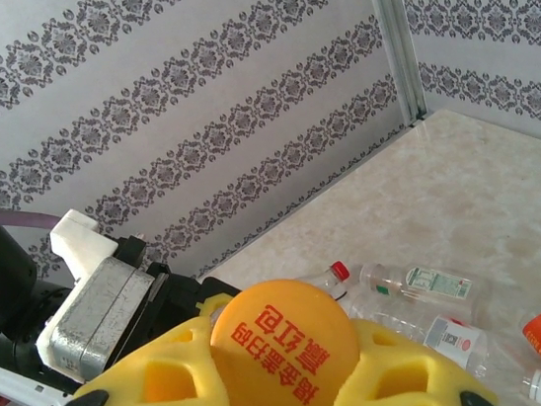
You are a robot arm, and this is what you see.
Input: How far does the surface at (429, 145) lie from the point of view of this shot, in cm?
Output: about 77.6 cm
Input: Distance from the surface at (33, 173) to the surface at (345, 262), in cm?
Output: about 53.9 cm
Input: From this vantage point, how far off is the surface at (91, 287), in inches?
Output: about 6.3 in
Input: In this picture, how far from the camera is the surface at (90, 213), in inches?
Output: about 27.4 in
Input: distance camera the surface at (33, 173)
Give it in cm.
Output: about 62.5 cm
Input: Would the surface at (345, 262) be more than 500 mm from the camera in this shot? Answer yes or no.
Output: yes
